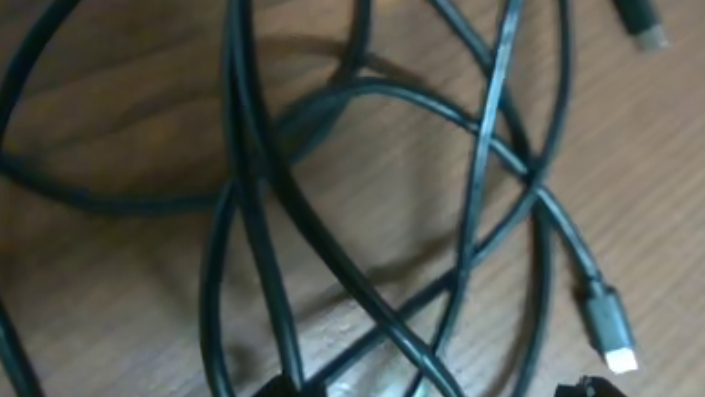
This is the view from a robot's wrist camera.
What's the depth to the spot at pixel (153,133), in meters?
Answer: 0.16 m or so.
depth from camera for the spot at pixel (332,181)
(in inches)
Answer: Looks like 7 in.
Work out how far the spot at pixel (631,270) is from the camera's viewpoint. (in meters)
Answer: About 0.19 m.
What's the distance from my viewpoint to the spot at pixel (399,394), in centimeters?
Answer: 17 cm from the camera.
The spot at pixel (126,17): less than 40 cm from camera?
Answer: Yes
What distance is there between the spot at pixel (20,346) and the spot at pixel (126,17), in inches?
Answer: Straight line: 3 in.
